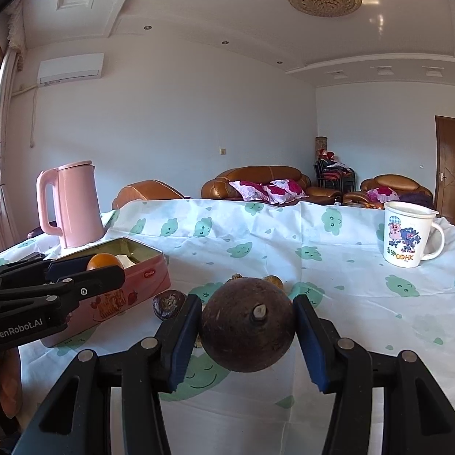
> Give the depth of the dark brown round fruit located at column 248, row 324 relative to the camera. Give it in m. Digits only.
0.091
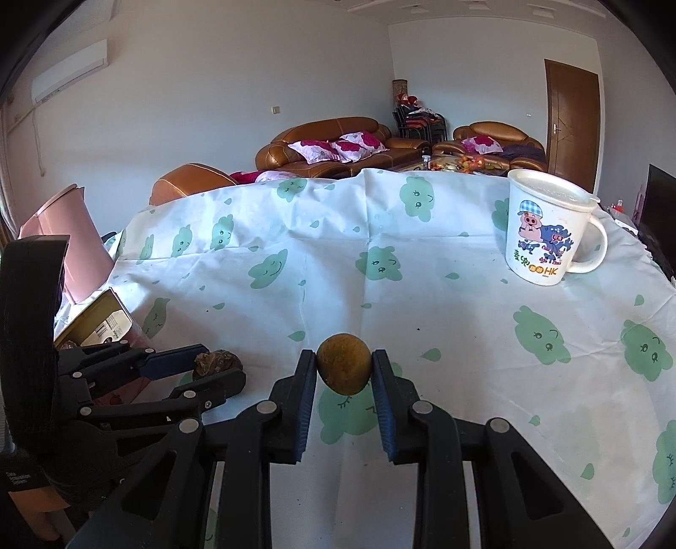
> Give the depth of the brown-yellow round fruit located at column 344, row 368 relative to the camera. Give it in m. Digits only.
0.110
